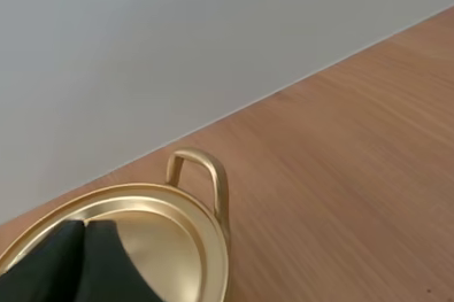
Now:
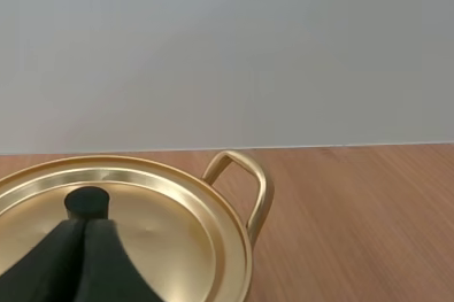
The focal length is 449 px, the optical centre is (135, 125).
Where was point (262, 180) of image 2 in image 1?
[212, 170]
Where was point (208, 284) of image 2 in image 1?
[197, 279]
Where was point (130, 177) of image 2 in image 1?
[103, 208]
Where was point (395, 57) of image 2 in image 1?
out of view
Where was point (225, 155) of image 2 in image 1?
[176, 155]
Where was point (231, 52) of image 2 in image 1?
[156, 49]
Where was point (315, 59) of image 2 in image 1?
[232, 22]
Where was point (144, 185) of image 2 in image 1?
[118, 209]
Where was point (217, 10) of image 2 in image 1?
[126, 20]
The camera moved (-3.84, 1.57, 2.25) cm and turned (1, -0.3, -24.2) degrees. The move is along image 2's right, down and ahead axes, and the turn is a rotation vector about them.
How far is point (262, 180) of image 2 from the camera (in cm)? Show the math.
Match in image 1: (212, 170)
Lens distortion: small
With the camera's turn undone = (212, 170) rotated by (-1, 0.3, 24.2) degrees = (188, 206)
Shift in x = 188 - 262 = -74 px
Pixels from centre = 188 - 135 = 53 px
Depth = (focal length * move right - pixels from centre * move ahead) / shift = (449 * (-3.84) - 53 * 2.25) / (-74) = (-1724.16 - 119.25) / (-74) = -1843.41 / (-74) = 24.9 cm
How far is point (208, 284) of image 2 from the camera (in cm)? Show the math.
Match in image 1: (197, 279)
Lens distortion: small
With the camera's turn undone = (197, 279) rotated by (-1, 0.3, 24.2) degrees = (129, 300)
Shift in x = 129 - 208 = -79 px
Pixels from centre = 129 - 135 = -6 px
Depth = (focal length * move right - pixels from centre * move ahead) / shift = (449 * (-3.84) - (-6) * 2.25) / (-79) = (-1724.16 - (-13.5)) / (-79) = -1710.66 / (-79) = 21.7 cm
